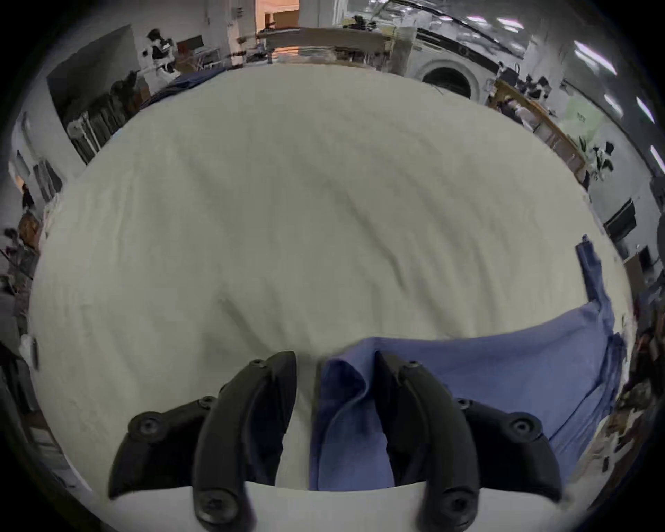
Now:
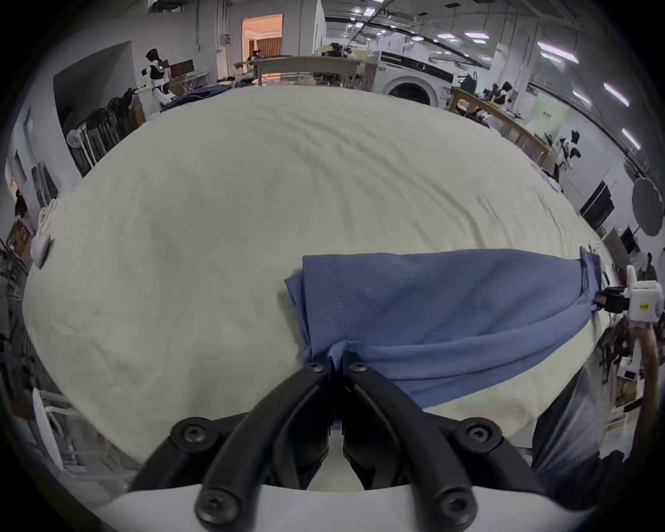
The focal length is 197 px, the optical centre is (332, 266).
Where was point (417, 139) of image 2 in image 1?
[503, 215]
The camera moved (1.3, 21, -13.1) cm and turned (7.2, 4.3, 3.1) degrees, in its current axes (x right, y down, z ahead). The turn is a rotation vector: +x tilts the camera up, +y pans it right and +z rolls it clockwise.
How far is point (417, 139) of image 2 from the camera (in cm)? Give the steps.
In image 1: (503, 215)
Lens distortion: too large to triangulate
Depth by eye: about 32.2 cm
